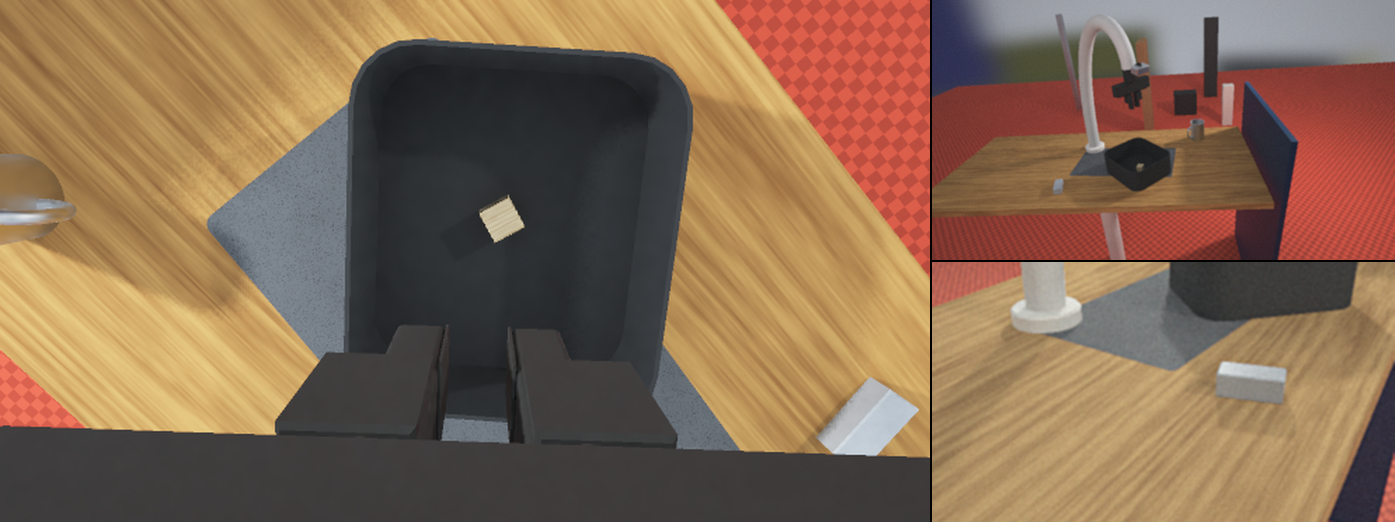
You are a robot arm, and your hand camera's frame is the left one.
[request] Tell me how the hand must move, in its own frame, to be at the cube seen at column 501, row 218. Reply in plain English.
[reply] Head 0.014 m to the right, 0.003 m up and 0.253 m forward.
[request] Would the gripper still be short of the bin seen at column 564, row 179 after advancing 0.6 m in the direction it points? Return a boolean.
[reply] False
[request] how far is the block seen at column 867, row 422 in front of gripper along the direction its pointing
Reply in plain English.
[reply] 0.251 m along the approach axis.
[request] How far left/right must the TCP travel to sit in line with the bin seen at column 564, row 179? Reply in plain English.
[reply] Just about 0.061 m to the right.
[request] what correction lines the end effector up with the block seen at column 867, row 422? horizontal and vertical
Reply in plain English.
[reply] Approximately 0.292 m to the right and 0.151 m down.
[request] How should the TCP move vertically in its camera image, up or down, to point straight at the bin seen at column 564, row 179? Reply in plain English.
[reply] In the picture, up.
